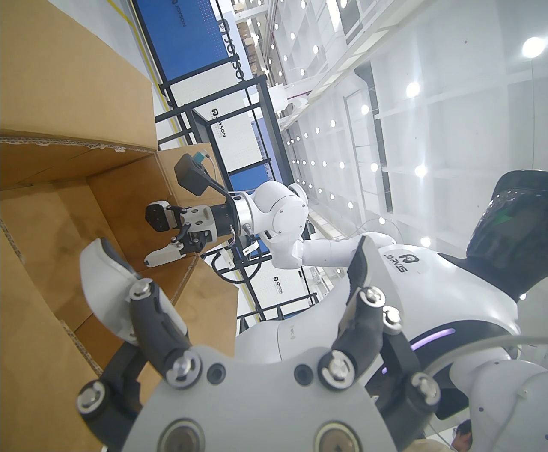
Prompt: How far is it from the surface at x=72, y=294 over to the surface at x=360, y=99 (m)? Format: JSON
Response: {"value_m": 6.54}

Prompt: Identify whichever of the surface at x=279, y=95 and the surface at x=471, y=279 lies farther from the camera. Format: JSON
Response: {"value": "surface at x=279, y=95"}

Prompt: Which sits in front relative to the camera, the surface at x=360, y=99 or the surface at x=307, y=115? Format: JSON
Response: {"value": "surface at x=360, y=99"}

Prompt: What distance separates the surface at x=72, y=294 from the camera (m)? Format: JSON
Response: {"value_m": 0.30}

